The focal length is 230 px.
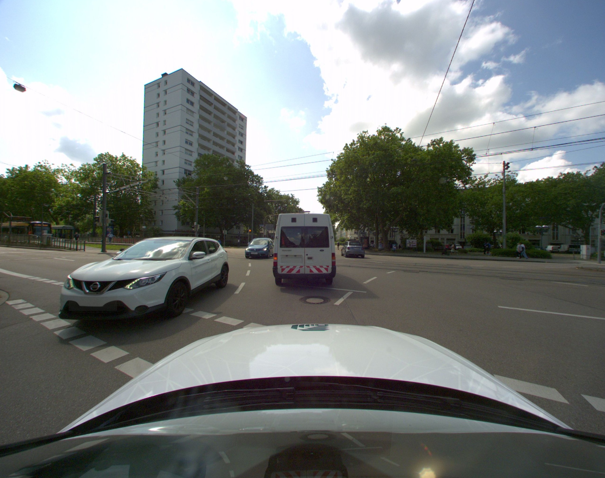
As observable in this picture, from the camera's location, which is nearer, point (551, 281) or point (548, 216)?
point (551, 281)

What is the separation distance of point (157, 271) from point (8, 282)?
27.5 ft

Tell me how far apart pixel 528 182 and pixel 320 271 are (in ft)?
211

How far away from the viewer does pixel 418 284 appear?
7623mm

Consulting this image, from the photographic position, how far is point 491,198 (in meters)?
46.6

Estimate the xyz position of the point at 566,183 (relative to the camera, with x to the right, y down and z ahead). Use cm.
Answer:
(5470, -1144, 4621)

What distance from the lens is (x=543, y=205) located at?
46208 mm

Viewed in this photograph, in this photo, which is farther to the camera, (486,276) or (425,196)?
(425,196)

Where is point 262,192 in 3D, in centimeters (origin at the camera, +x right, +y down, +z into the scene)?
(-987, -1112, 5605)

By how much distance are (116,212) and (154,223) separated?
34.3ft

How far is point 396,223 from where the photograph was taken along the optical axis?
42437 millimetres

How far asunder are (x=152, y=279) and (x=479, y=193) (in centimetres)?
6694

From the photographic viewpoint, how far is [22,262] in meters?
13.5

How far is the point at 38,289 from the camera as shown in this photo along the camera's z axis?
700 centimetres

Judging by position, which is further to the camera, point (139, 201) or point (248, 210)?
point (139, 201)

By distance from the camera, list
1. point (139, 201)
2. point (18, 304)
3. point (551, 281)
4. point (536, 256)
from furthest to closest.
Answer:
point (139, 201) → point (536, 256) → point (551, 281) → point (18, 304)

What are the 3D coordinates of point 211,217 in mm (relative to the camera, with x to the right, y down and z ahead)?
(-19409, -4520, 48991)

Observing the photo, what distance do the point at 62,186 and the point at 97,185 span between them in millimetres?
15408

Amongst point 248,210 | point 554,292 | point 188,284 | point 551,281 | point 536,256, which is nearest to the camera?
point 188,284

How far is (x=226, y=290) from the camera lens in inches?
264

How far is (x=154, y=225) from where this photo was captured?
64440mm

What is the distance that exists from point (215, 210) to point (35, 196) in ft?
138

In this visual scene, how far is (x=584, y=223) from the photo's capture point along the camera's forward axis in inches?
1840
